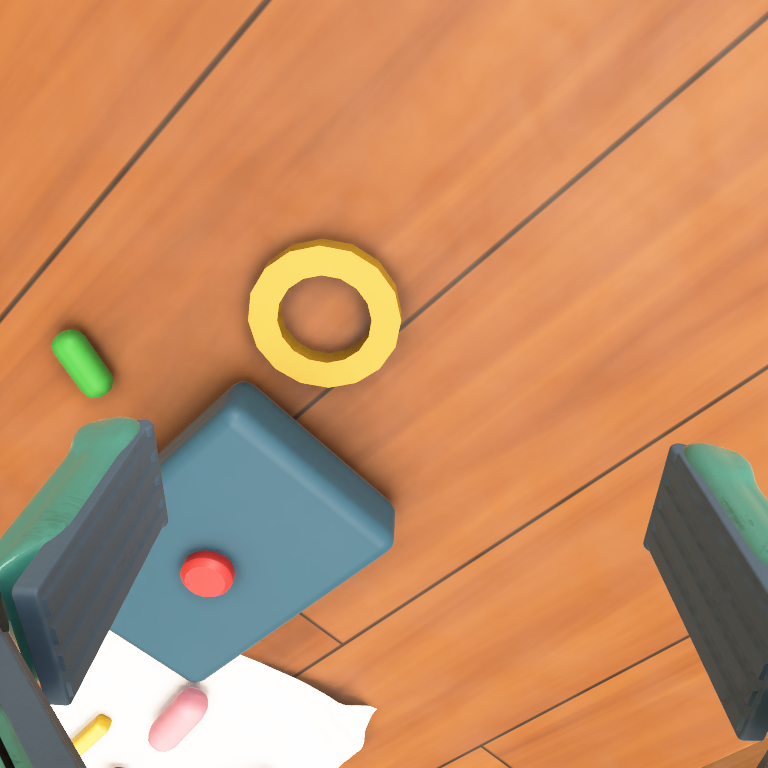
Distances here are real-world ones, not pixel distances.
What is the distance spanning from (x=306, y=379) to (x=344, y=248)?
0.213 ft

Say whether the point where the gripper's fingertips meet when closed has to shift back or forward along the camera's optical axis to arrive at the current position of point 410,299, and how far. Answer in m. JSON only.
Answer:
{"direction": "forward", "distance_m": 0.173}

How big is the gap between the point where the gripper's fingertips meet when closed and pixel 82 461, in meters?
0.059

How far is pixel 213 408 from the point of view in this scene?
0.318m

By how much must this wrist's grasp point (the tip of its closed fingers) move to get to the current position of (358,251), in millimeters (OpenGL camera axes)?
(-15, 76, -159)

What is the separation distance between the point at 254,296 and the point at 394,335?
6.4 centimetres

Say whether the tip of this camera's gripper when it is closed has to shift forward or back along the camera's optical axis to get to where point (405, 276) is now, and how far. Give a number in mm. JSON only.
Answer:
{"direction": "forward", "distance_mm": 168}

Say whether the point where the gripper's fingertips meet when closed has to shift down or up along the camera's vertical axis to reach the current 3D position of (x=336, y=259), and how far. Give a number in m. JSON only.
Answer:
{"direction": "up", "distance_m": 0.071}

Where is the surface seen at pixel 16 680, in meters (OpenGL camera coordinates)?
(-0.042, -0.034, -0.079)

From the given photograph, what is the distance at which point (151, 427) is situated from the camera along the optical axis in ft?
0.418

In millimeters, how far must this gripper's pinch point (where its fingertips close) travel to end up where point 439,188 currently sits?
180

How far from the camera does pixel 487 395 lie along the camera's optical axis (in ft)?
1.084

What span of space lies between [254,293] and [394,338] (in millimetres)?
64

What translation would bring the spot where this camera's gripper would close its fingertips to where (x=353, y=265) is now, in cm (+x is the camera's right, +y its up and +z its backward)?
(-1.8, 6.9, -15.6)

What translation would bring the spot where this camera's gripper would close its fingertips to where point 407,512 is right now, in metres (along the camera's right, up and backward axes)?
(0.008, -0.050, -0.231)

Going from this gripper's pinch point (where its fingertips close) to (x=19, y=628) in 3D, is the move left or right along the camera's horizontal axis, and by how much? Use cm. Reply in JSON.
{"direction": "left", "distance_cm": 5.8}

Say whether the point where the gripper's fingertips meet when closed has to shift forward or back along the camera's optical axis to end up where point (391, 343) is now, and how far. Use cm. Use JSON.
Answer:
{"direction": "forward", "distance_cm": 17.3}

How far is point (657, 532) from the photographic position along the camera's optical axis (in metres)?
0.133

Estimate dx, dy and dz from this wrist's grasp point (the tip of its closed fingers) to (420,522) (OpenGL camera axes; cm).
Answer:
(1.5, -5.6, -23.4)

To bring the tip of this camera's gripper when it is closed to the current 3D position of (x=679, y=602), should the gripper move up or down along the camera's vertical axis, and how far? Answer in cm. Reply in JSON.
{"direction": "down", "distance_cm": 1.9}
